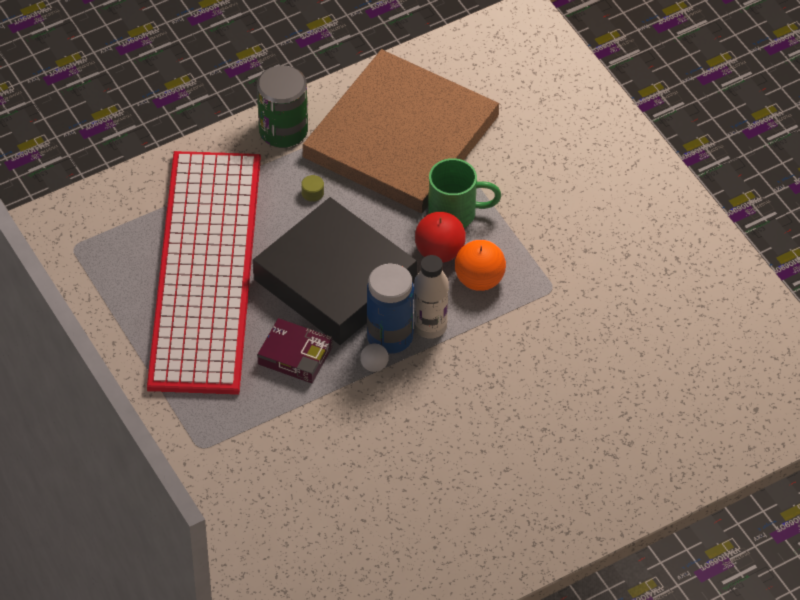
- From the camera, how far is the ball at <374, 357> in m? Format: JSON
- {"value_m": 4.20}
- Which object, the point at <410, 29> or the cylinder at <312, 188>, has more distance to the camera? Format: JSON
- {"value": "point at <410, 29>"}
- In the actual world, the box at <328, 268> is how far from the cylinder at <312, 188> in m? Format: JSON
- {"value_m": 0.17}
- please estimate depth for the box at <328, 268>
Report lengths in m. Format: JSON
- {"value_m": 4.29}
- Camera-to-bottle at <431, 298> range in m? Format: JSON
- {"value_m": 4.20}
